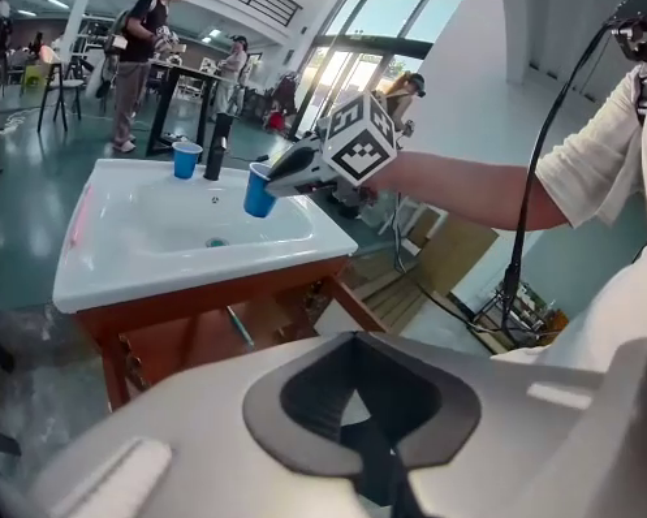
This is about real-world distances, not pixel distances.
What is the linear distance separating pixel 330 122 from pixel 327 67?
468.0 centimetres

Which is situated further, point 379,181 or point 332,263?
point 332,263

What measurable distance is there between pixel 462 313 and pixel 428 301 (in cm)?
62.6

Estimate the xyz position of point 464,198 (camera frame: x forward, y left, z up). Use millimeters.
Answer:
(212, -186, 79)

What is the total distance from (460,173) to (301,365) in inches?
10.78

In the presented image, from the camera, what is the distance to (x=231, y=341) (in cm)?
55.0

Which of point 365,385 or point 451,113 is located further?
point 451,113

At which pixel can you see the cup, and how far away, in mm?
(261, 189), 296 mm

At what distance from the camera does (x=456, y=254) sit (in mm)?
1946

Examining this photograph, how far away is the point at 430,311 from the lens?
1.765 m

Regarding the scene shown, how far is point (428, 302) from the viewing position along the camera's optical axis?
1865 millimetres

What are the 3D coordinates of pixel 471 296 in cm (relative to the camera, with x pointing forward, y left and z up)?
(190.9, -171.7, -48.2)

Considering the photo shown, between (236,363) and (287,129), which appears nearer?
(236,363)

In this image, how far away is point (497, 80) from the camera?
45.01 inches

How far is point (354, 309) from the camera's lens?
0.530m

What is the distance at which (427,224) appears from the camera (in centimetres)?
212.1

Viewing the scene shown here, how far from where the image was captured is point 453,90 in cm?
152.6

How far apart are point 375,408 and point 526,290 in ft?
8.493
